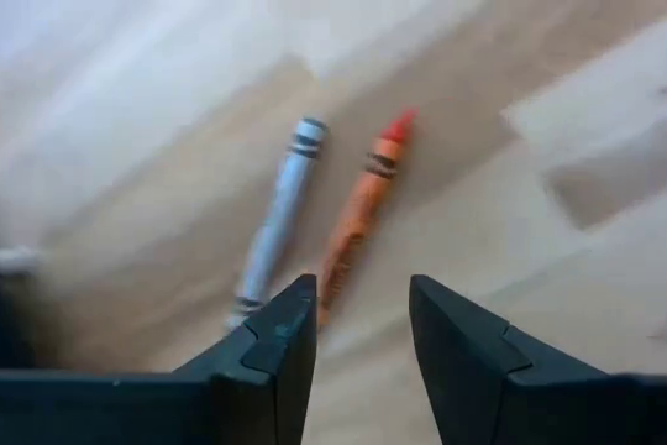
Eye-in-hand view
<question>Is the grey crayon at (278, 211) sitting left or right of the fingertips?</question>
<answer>left</answer>
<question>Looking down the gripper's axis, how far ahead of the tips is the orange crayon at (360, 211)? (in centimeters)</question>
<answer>3.3 cm</answer>
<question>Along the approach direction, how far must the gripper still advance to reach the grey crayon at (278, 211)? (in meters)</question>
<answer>0.040 m</answer>
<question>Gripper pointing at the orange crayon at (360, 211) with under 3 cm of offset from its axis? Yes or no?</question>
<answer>yes</answer>
